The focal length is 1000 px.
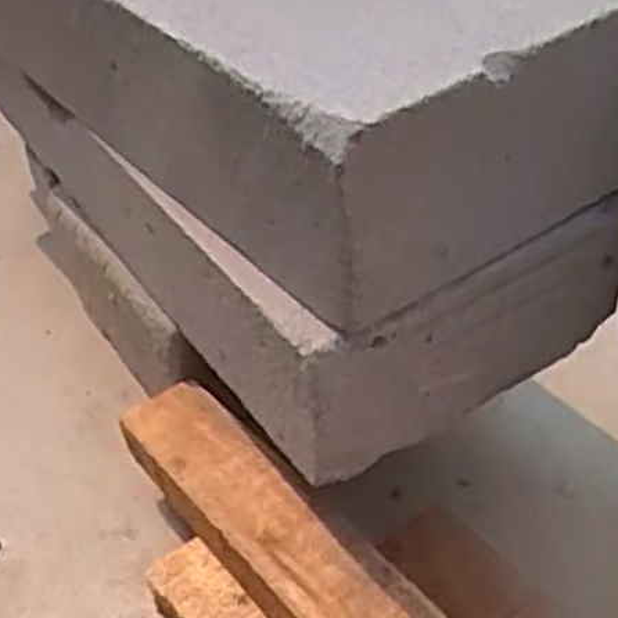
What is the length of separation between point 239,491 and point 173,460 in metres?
0.047

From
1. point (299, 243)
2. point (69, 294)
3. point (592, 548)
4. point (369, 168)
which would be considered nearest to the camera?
point (369, 168)

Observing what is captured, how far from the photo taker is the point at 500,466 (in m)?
0.652

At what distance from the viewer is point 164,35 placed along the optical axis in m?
0.470

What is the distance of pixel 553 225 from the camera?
49.8cm

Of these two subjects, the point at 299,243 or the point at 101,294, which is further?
the point at 101,294

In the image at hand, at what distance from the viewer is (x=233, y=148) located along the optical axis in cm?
46.4

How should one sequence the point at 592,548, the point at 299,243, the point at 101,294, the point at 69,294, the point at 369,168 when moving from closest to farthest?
the point at 369,168
the point at 299,243
the point at 592,548
the point at 101,294
the point at 69,294

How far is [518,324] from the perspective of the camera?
19.25 inches

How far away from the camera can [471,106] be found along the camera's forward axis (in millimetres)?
408

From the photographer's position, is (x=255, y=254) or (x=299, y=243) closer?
(x=299, y=243)

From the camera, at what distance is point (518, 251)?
489mm

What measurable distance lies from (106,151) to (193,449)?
7.29 inches

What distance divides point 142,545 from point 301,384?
0.698ft

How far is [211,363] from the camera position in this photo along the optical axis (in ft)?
1.896

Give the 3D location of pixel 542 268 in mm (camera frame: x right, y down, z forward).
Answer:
(112, -19, 492)

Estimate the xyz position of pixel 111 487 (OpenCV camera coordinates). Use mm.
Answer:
(-131, 118, 650)

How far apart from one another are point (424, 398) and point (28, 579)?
0.919 feet

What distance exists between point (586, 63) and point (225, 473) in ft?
0.926

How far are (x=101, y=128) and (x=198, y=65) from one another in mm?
155

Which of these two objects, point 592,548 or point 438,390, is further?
point 592,548

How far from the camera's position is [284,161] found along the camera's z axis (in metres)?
0.420

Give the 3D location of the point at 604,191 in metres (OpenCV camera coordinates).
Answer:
(0.147, -0.058, 0.513)
